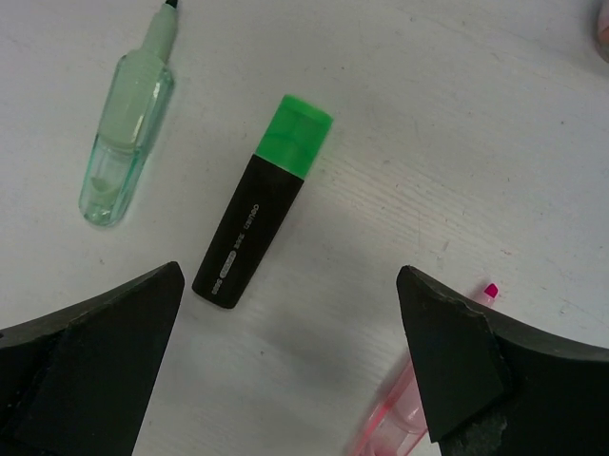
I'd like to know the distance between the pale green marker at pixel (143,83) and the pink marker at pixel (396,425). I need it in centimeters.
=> about 20.7 centimeters
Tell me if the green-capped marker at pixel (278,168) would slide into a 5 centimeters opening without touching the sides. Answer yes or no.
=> yes
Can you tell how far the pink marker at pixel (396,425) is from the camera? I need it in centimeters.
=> about 18.2 centimeters
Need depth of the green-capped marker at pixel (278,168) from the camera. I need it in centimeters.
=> about 17.1 centimeters
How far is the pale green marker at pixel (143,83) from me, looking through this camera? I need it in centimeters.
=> about 17.6 centimeters
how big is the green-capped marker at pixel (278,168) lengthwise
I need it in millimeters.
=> about 104 millimeters
